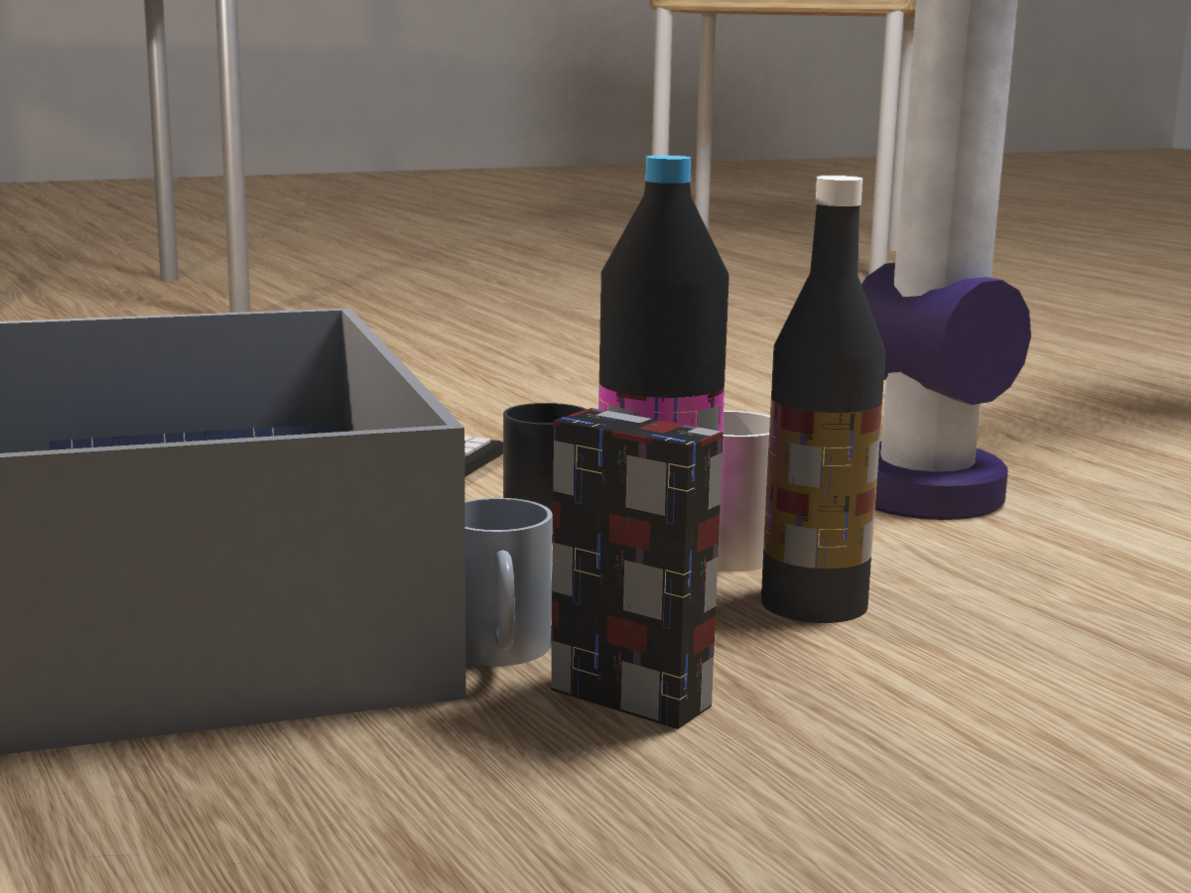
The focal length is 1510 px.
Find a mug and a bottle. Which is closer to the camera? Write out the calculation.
Mug: pixel (507, 580), depth: about 91.7 cm
Bottle: pixel (825, 429), depth: about 100.8 cm
Comparison: 91.7 < 100.8
Answer: mug
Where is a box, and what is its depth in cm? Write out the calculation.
Position in the image: (635, 564)
Edge pixels: (626, 712), (639, 417)
Size in pixels = sqrt((639 - 626)^2 + (712 - 417)^2) = 295 px
True size: about 17.7 cm
Depth = focal length * true size / size in pixels = 1510 * 17.7 / 295 = 90.6 cm
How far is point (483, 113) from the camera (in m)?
4.412
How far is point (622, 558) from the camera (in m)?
0.877
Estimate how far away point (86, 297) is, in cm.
223.7
